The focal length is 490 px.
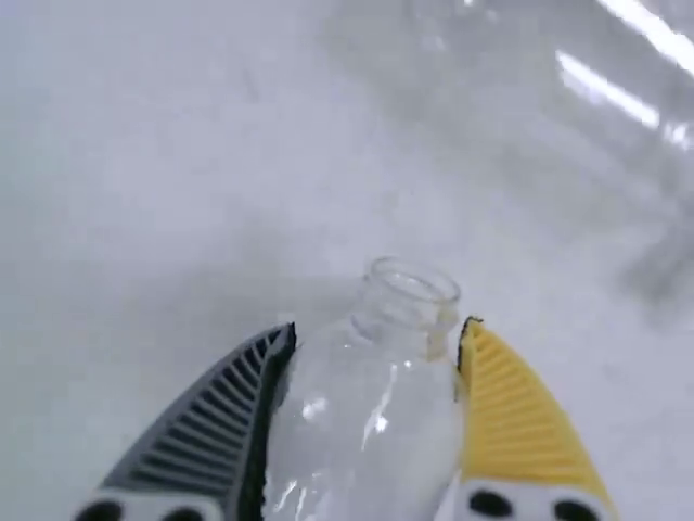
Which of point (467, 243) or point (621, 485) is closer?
point (467, 243)

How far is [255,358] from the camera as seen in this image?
0.112m

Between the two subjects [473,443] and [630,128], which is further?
[630,128]

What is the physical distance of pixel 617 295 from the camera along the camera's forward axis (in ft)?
0.494

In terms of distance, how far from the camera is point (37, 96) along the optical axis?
0.122 m

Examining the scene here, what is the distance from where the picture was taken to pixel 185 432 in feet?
0.295

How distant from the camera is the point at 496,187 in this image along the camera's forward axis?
0.135 m

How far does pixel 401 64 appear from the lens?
0.120 m

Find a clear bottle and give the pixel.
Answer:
(369, 423)

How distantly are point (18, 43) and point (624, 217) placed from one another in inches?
6.44

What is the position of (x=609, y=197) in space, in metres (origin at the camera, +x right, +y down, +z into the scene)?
(0.073, -0.018, 0.137)

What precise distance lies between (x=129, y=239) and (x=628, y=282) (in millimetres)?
147

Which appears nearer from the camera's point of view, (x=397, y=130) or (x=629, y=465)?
(x=397, y=130)

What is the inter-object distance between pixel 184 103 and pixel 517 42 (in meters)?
0.083

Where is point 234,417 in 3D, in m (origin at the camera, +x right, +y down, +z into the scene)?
(-0.022, 0.030, 0.095)

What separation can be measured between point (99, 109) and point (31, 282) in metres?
0.058

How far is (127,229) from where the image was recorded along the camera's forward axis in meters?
0.138

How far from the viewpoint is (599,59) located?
0.121m
